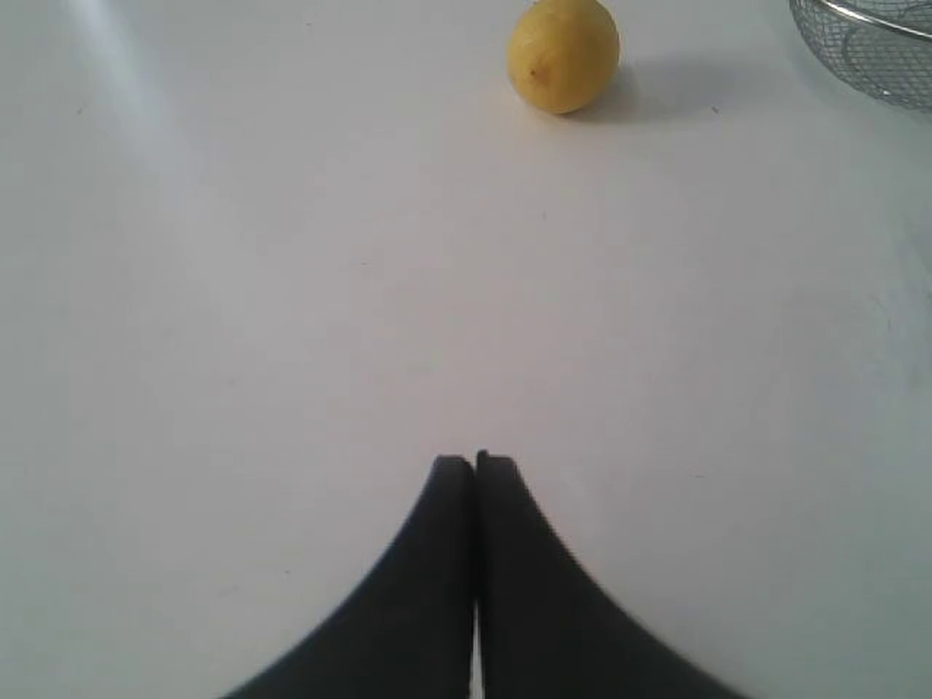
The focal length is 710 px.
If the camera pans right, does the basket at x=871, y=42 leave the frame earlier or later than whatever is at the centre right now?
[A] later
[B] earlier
A
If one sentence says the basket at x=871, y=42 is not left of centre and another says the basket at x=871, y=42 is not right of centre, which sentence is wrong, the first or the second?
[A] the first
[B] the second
B
